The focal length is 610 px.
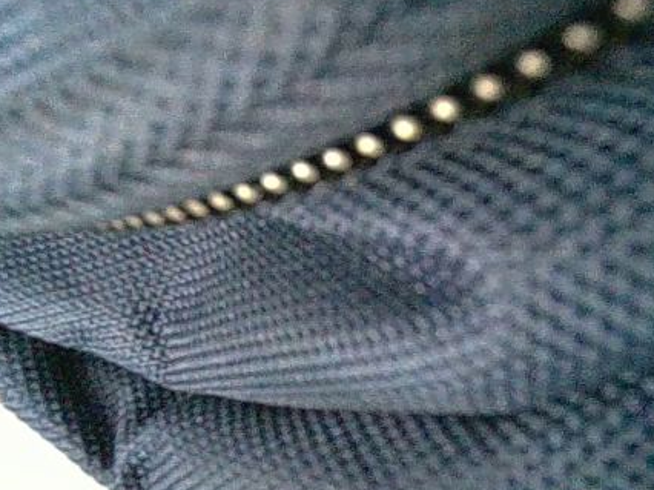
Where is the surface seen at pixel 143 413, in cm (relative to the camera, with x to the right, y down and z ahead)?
(-2.4, 2.2, 7.8)

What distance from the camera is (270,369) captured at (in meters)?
0.066

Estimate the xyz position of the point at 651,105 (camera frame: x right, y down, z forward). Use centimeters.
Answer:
(2.7, -1.2, 5.0)

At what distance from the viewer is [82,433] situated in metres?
0.082

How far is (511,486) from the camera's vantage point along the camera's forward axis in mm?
53

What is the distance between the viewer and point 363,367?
0.198 feet

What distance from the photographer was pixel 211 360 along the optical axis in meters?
0.071

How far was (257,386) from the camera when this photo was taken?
0.067 metres

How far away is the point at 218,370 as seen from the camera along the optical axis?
0.070 metres

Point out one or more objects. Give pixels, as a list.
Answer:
- zipper [487,88]

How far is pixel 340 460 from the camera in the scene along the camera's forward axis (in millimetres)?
60
